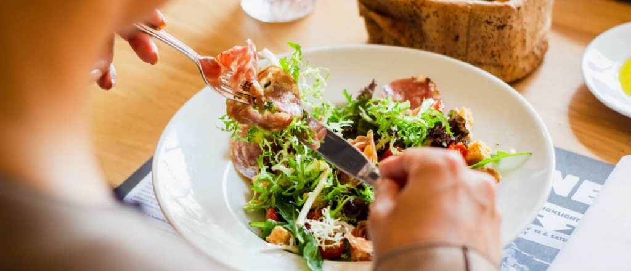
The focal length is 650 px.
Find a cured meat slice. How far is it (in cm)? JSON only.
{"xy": [276, 98], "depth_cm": 49.2}
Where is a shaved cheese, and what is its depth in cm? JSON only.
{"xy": [313, 195], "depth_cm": 50.5}
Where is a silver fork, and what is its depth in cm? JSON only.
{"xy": [200, 63], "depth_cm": 47.5}
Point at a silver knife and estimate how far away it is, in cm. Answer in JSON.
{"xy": [341, 153], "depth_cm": 47.2}
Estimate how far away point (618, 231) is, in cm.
46.9
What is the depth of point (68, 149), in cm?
29.0
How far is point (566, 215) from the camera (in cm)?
51.1
